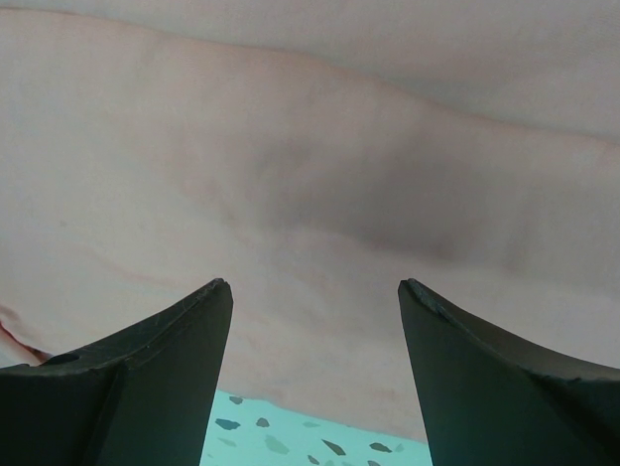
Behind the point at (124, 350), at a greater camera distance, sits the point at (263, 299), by 5.1 in.
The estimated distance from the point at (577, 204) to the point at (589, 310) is 2.0 in.
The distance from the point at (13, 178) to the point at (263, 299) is 6.2 in.
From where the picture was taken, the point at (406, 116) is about 5.8 in away.
